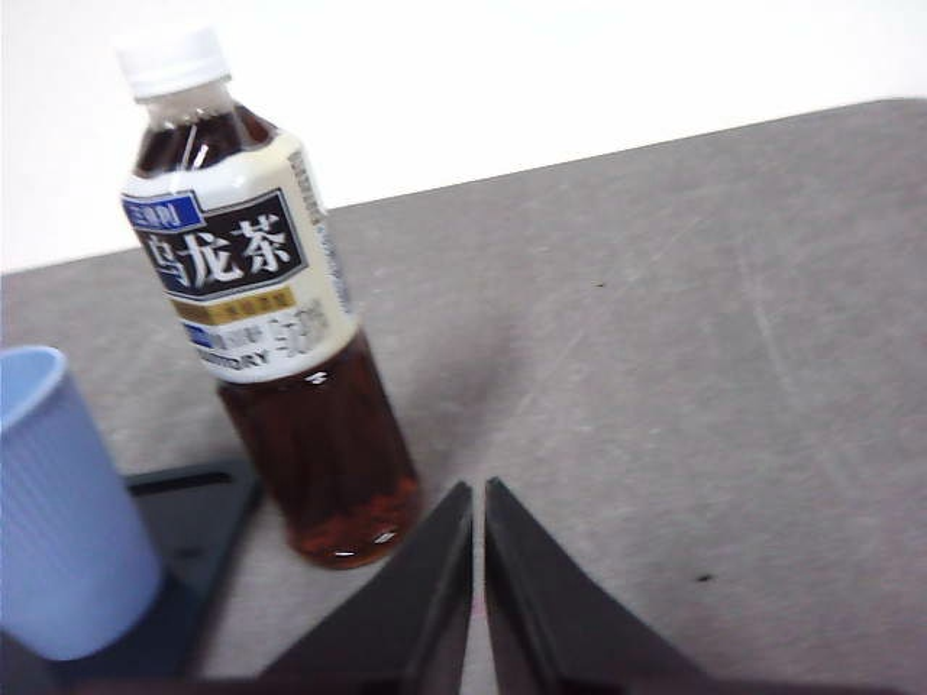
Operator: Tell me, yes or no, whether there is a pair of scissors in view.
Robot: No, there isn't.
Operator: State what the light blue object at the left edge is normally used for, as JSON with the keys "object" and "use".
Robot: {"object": "cup", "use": "holding drinks"}
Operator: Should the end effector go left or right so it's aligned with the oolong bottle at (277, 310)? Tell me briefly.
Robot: Left.
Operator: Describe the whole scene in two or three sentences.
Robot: A bottle of dark brown tea with a white cap stands on a grey surface, with a light blue cup on a dark, flat object to its left. The dark tips of a gripper reach in from the bottom of the view, and the background is bright white.
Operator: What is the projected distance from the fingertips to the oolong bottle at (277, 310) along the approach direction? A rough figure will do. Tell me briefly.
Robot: 11 cm in the pointing direction.
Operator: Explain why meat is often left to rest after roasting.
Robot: Resting helps the meat keep more of its juices when it is cut.
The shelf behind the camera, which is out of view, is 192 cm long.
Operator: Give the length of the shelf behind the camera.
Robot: 192 cm
